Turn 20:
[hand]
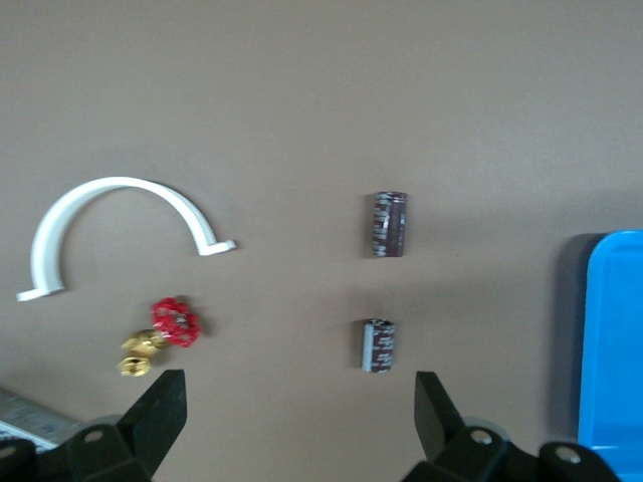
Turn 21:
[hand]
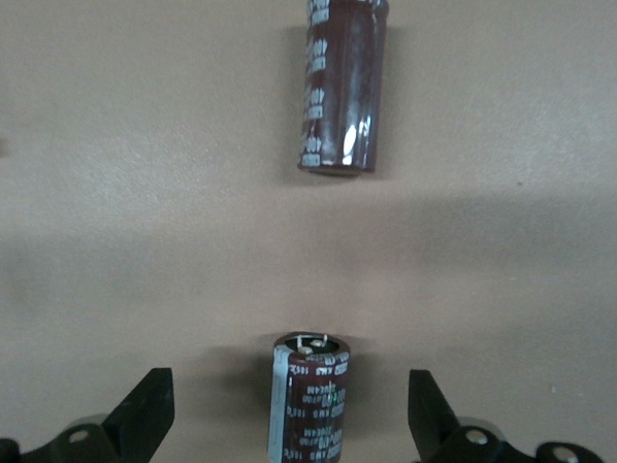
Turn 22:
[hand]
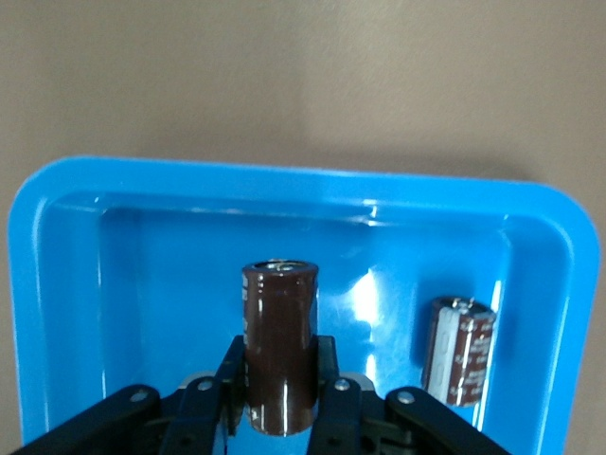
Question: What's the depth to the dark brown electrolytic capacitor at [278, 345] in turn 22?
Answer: Roughly 12.7 cm from the viewpoint.

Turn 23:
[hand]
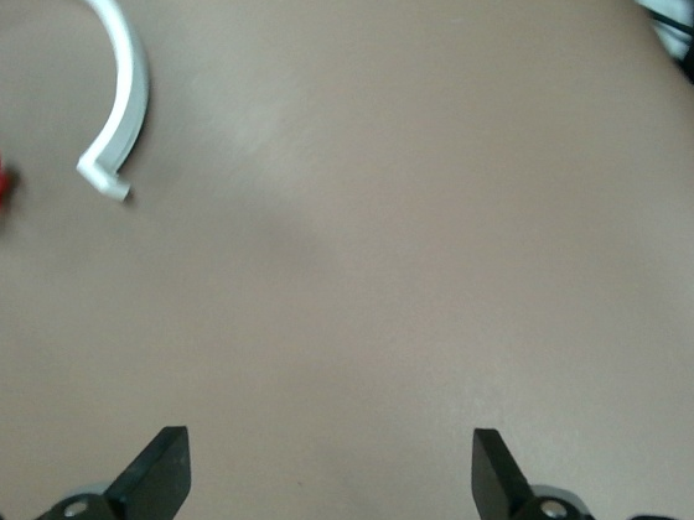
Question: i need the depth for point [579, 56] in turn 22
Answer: It's 17.6 cm away.

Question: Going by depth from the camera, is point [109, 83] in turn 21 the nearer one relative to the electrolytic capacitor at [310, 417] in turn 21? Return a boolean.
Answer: false

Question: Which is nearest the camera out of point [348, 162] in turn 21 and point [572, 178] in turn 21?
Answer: Point [348, 162] in turn 21 is closer to the camera.

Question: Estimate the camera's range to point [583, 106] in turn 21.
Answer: 16.0 cm from the camera.

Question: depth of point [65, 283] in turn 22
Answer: 17.6 cm from the camera.

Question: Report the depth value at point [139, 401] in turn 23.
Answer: Approximately 32.2 cm.

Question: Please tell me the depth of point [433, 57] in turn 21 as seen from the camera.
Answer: It's about 16.1 cm away.

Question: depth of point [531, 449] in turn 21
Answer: I'd say 16.9 cm.

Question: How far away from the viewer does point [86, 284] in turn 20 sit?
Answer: I'd say 38.0 cm.

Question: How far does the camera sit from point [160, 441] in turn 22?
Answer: It's roughly 10.6 cm from the lens.

